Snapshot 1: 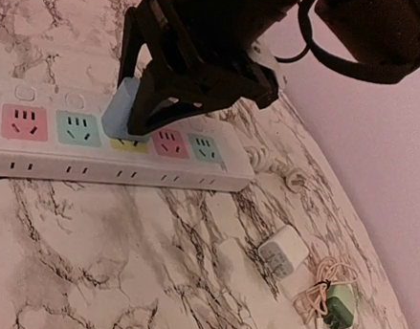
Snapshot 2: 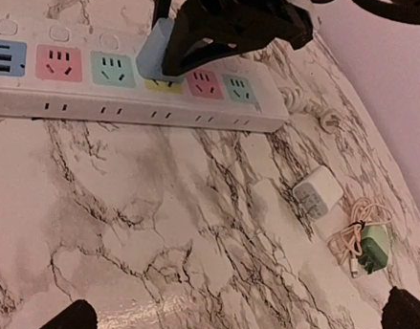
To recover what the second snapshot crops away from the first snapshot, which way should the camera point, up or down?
up
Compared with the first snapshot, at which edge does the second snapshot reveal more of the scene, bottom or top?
bottom
